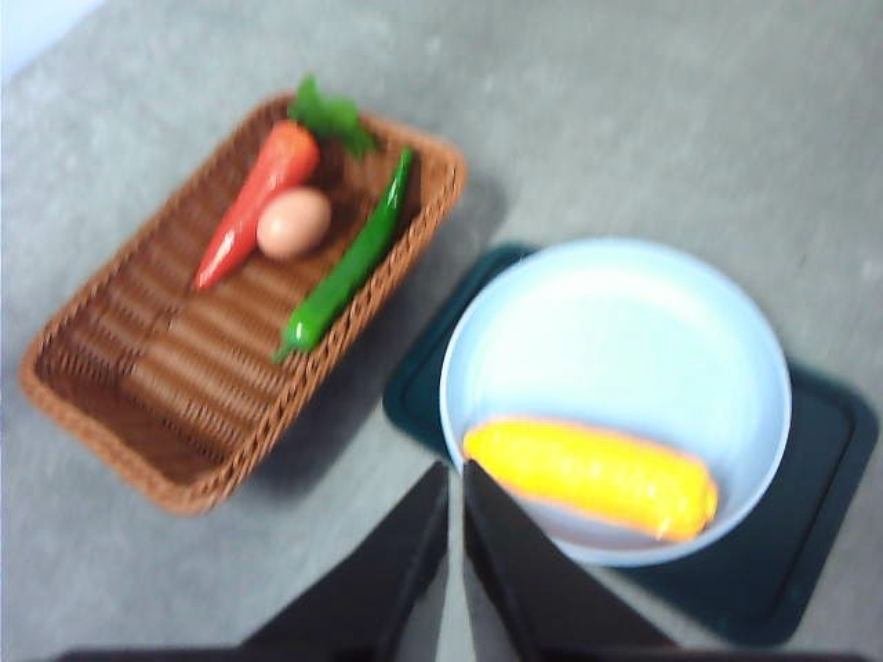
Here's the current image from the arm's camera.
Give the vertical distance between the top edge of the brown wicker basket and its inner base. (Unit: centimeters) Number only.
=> 5.6
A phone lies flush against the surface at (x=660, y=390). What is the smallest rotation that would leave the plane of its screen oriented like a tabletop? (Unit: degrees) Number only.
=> 5
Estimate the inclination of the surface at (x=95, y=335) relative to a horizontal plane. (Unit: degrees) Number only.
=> 76
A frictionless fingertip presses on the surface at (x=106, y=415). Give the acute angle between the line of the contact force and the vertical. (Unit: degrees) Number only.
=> 70
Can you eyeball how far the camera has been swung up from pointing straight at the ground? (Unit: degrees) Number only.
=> 32
